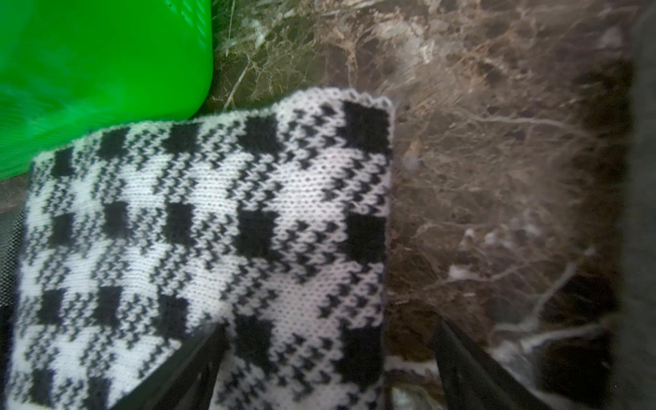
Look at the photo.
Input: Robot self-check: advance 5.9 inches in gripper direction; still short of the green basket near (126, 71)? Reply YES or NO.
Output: NO
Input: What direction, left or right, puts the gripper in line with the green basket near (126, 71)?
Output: left
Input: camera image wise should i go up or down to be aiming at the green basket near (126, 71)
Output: up
